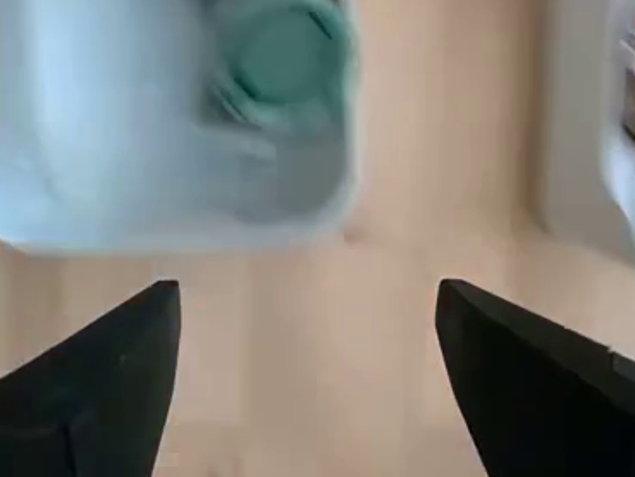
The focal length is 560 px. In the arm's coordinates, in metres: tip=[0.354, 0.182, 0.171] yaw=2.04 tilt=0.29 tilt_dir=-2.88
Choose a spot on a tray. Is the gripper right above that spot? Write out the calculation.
Tray: at (55, 161)
Going straight down, the gripper lands at: (272, 240)
Error right in the picture ≈ -0.099 m
Error up in the picture ≈ 0.030 m
Picture right, in the arm's axes = (cos(yaw), sin(yaw)) = (cos(2.04), sin(2.04)) = (-0.452, 0.892)
Picture up, in the arm's axes = (-sin(yaw), cos(yaw)) = (-0.892, -0.452)
Move = error right * picture right + error up * picture up = -0.099 * (-0.452, 0.892) + 0.030 * (-0.892, -0.452) = (0.018, -0.102) m
Goal = tip + move = (0.354, 0.182) + (0.018, -0.102) = (0.372, 0.080) m
Length of the move = sqrt(0.018^2 + (-0.102)^2) = 0.104 m
Lined up (within 0.02 m)? 0.104 >= 0.02, so no
